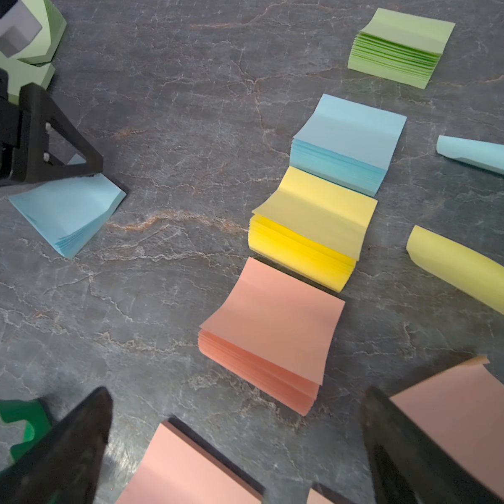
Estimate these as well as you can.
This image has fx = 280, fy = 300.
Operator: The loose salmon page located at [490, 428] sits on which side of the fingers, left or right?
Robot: The loose salmon page located at [490, 428] lies to the gripper's right.
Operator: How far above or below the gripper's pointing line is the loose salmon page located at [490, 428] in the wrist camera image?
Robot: The up/down move of the end effector in its own frame that lines it up with the loose salmon page located at [490, 428] is 0.077 meters down.
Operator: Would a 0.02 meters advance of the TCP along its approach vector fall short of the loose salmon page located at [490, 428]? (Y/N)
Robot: Y
